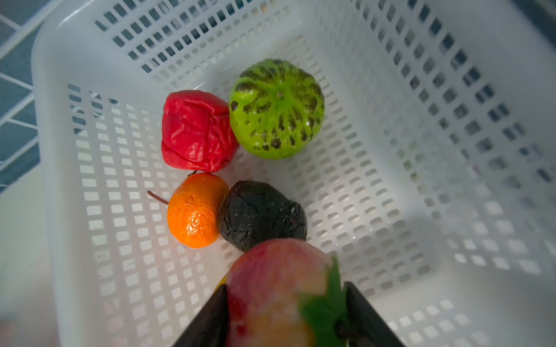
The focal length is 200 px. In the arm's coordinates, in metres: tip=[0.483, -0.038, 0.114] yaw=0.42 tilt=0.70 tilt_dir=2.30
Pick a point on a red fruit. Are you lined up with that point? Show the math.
Red fruit: at (196, 132)
Going straight down, the gripper lands at: (280, 289)
Offset right in the image ≈ -0.077 m
Offset up in the image ≈ 0.096 m
Image right, in the arm's axes = (cos(yaw), sin(yaw)) = (cos(0.42), sin(0.42)) = (0.913, 0.408)
Image up, in the arm's axes = (-sin(yaw), cos(yaw)) = (-0.408, 0.913)
Move = offset right * image right + offset up * image up = -0.077 * (0.913, 0.408) + 0.096 * (-0.408, 0.913) = (-0.109, 0.056) m
Goal = tip + move = (0.483, -0.038) + (-0.109, 0.056) = (0.374, 0.018) m
Length of the move = sqrt((-0.109)^2 + 0.056^2) = 0.123 m
Lined up (within 0.02 m)? 0.123 >= 0.02, so no
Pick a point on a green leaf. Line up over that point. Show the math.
Green leaf: at (320, 309)
Going straight down, the gripper lands at: (280, 289)
Offset right in the image ≈ 0.020 m
Offset up in the image ≈ 0.001 m
Image right, in the arm's axes = (cos(yaw), sin(yaw)) = (cos(0.42), sin(0.42)) = (0.913, 0.408)
Image up, in the arm's axes = (-sin(yaw), cos(yaw)) = (-0.408, 0.913)
Move = offset right * image right + offset up * image up = 0.020 * (0.913, 0.408) + 0.001 * (-0.408, 0.913) = (0.018, 0.009) m
Goal = tip + move = (0.483, -0.038) + (0.018, 0.009) = (0.501, -0.029) m
Length of the move = sqrt(0.018^2 + 0.009^2) = 0.02012 m
Already lined up (within 0.02 m)? 0.02012 >= 0.02, so no
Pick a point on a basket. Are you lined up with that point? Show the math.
Basket: at (51, 150)
Going straight down, the gripper lands at: (280, 289)
Offset right in the image ≈ -0.160 m
Offset up in the image ≈ 0.074 m
Image right, in the arm's axes = (cos(yaw), sin(yaw)) = (cos(0.42), sin(0.42)) = (0.913, 0.408)
Image up, in the arm's axes = (-sin(yaw), cos(yaw)) = (-0.408, 0.913)
Move = offset right * image right + offset up * image up = -0.160 * (0.913, 0.408) + 0.074 * (-0.408, 0.913) = (-0.176, 0.002) m
Goal = tip + move = (0.483, -0.038) + (-0.176, 0.002) = (0.307, -0.036) m
Length of the move = sqrt((-0.176)^2 + 0.002^2) = 0.176 m
Lined up (within 0.02 m)? 0.176 >= 0.02, so no
